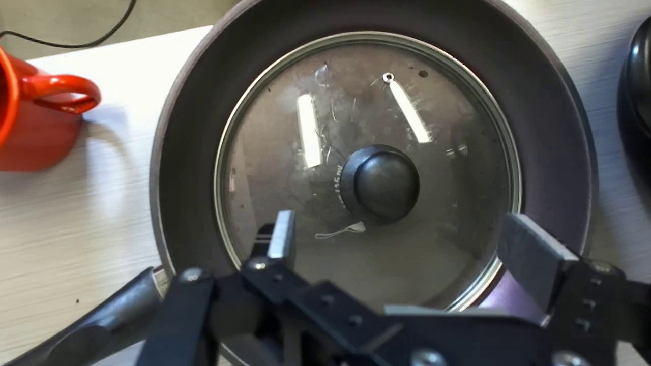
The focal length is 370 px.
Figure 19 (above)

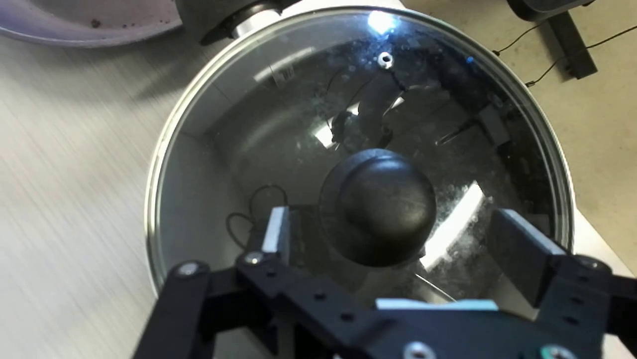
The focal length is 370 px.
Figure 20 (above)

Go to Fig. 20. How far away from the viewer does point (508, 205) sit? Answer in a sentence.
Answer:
Relative to the camera, point (508, 205) sits at a depth of 21.5 centimetres.
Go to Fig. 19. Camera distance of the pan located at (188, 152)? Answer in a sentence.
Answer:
By my estimate, the pan located at (188, 152) is 27.8 centimetres from the camera.
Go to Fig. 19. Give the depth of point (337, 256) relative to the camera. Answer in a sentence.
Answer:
The camera is separated from point (337, 256) by 30.7 centimetres.
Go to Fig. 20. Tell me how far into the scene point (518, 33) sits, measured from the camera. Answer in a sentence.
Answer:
The camera is separated from point (518, 33) by 140.6 centimetres.
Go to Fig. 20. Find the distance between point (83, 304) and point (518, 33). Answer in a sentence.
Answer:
The estimated distance from point (518, 33) to point (83, 304) is 161.1 centimetres.
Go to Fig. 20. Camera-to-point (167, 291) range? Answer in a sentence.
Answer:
In camera coordinates, point (167, 291) has a depth of 9.8 centimetres.
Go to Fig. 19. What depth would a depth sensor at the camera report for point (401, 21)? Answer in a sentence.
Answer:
The depth at point (401, 21) is 29.7 centimetres.
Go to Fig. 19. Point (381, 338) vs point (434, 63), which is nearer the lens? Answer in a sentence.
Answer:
When point (381, 338) and point (434, 63) are compared by distance to the camera, the closer is point (381, 338).
